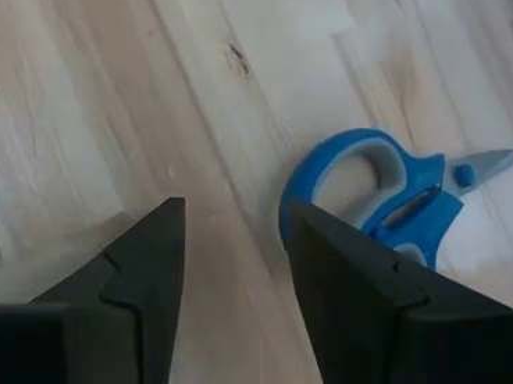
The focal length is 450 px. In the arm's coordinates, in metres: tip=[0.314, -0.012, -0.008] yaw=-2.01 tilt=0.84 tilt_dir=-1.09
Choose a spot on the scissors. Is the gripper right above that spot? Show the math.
Scissors: pixel (405, 216)
Going straight down, the gripper lands at: (203, 217)
Error right in the picture: about 0.084 m
Error up in the picture: about 0.005 m
Picture right, in the arm's axes = (cos(yaw), sin(yaw)) = (cos(-2.01), sin(-2.01)) = (-0.425, -0.905)
Picture up, in the arm's axes = (-sin(yaw), cos(yaw)) = (0.905, -0.425)
Move = error right * picture right + error up * picture up = 0.084 * (-0.425, -0.905) + 0.005 * (0.905, -0.425) = (-0.031, -0.078) m
Goal = tip + move = (0.314, -0.012) + (-0.031, -0.078) = (0.283, -0.090) m
Length of the move = sqrt((-0.031)^2 + (-0.078)^2) = 0.084 m
Lined up (within 0.02 m)? 0.084 >= 0.02, so no
